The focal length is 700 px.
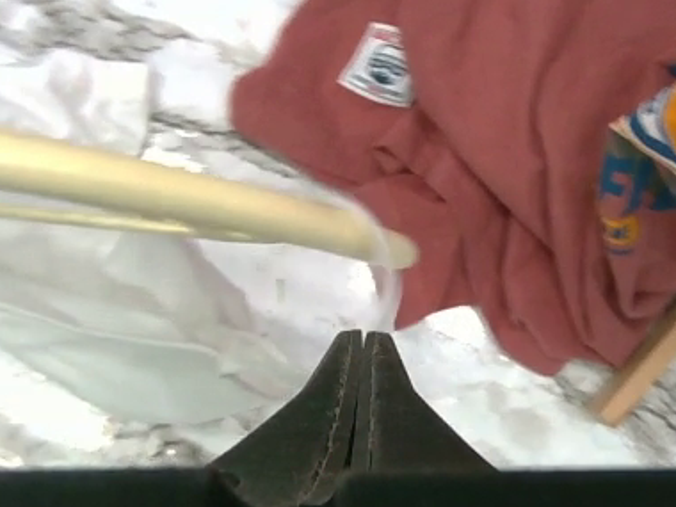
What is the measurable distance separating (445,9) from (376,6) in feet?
0.156

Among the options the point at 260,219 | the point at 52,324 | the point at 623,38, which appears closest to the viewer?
the point at 260,219

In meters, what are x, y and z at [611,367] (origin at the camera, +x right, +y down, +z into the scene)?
(0.151, 0.063, 0.374)

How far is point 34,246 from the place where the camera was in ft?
1.178

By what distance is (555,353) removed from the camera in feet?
1.164

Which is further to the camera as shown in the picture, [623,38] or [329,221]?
[623,38]

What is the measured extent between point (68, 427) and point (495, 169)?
256mm

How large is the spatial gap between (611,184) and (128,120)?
0.250 meters

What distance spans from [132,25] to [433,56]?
168mm

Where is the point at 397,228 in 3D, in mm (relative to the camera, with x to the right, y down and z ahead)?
(30, -13, 351)

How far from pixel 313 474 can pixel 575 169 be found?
0.923 feet

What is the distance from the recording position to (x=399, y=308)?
1.175ft

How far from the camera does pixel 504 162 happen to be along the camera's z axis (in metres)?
0.340

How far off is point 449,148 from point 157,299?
0.167 metres

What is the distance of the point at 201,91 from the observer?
1.278ft

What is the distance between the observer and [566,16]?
326mm

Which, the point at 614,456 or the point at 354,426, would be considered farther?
the point at 614,456

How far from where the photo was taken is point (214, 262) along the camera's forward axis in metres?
0.381

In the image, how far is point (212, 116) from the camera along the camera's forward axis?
0.389 metres

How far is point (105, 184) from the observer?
0.143 m

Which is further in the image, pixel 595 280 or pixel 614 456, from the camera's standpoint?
pixel 614 456

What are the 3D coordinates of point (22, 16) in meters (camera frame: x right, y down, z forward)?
(-0.171, -0.129, 0.392)

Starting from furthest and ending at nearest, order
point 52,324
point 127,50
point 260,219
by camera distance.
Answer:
point 127,50 > point 52,324 > point 260,219
